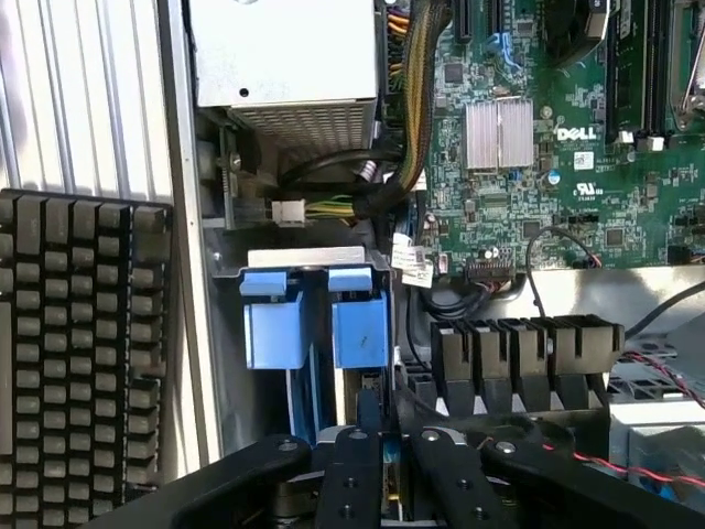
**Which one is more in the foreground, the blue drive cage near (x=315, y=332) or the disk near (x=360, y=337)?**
disk

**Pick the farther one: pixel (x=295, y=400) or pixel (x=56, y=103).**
pixel (x=56, y=103)

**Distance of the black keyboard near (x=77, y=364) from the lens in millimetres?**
303

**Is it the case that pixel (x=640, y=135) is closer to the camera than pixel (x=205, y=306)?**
No.

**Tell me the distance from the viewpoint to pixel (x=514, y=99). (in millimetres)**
287

